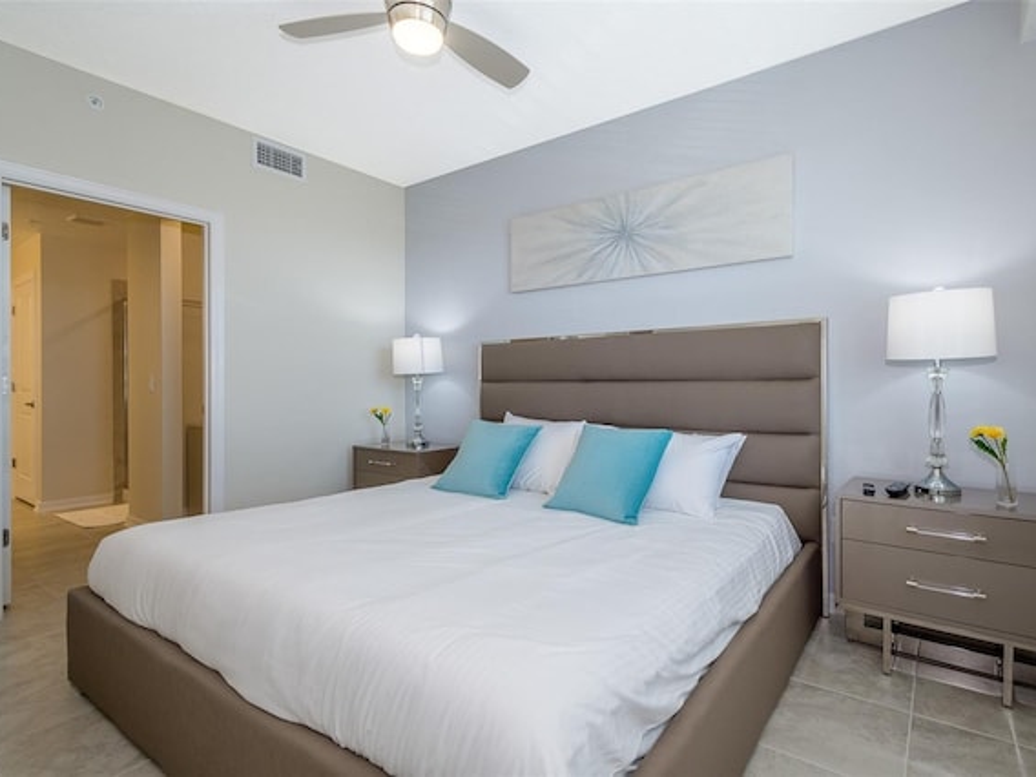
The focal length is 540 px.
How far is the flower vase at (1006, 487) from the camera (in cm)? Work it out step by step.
Edge pixels: (1006, 466), (1006, 509)
Physical size ≈ 15.6 cm
Size in the image = 509 - 466 = 43 px
Distance = focal length * physical size / size in the image = 540 * 15.6 / 43 = 195.9 cm
